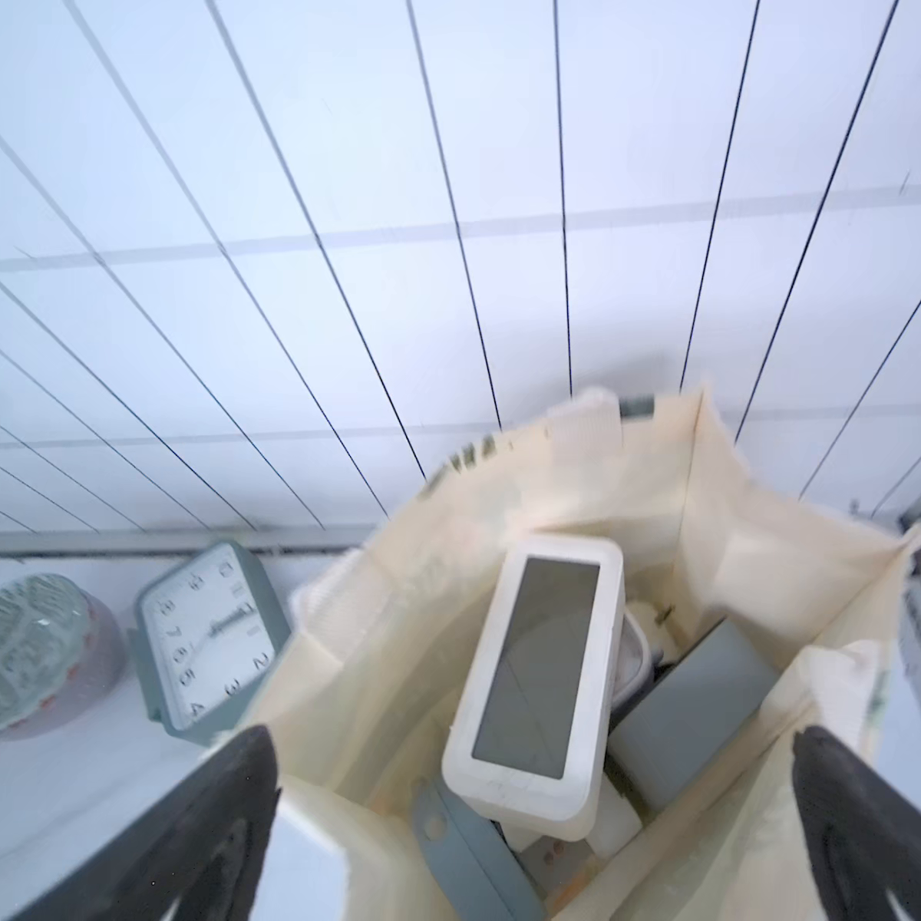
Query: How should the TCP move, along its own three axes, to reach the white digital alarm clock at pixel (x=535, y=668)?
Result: left: 0.2 centimetres / down: 11.0 centimetres / forward: 12.0 centimetres
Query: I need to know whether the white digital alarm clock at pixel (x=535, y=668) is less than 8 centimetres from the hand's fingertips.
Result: no
